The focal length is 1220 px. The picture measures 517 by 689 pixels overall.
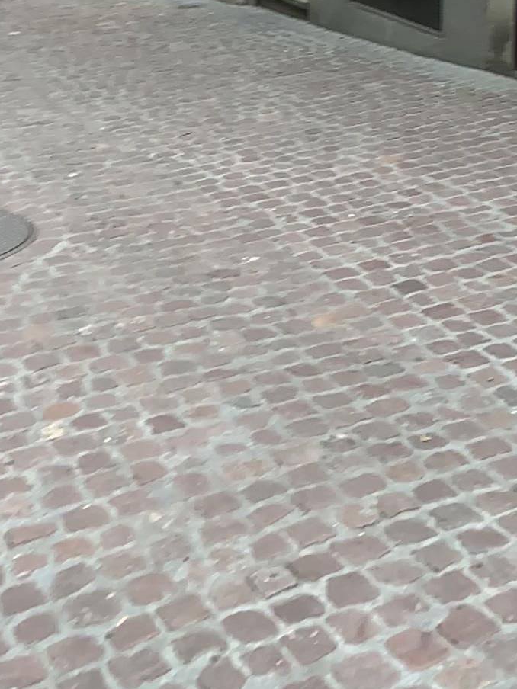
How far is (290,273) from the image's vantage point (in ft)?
13.2

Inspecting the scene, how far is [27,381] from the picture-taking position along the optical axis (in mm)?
3361

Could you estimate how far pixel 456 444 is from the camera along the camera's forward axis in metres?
2.96

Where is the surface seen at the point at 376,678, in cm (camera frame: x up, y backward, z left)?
(-58, -224, -21)

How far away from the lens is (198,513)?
8.97ft

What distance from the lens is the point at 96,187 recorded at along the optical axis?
4922mm

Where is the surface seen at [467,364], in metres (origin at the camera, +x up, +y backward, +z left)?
(-0.05, -3.34, -0.57)

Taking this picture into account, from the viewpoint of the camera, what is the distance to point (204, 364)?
342 centimetres

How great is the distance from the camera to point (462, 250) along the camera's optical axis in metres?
4.09

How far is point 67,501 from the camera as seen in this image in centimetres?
280

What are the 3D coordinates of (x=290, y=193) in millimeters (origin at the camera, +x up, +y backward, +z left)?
(590, -4735, -126)

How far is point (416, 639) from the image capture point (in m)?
2.33
